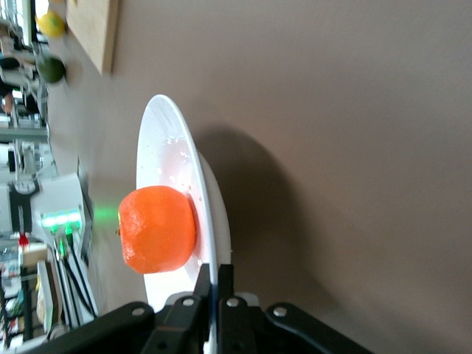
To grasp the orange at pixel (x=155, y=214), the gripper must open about 5.8 centimeters.
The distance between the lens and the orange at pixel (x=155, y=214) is 21.5 centimeters.
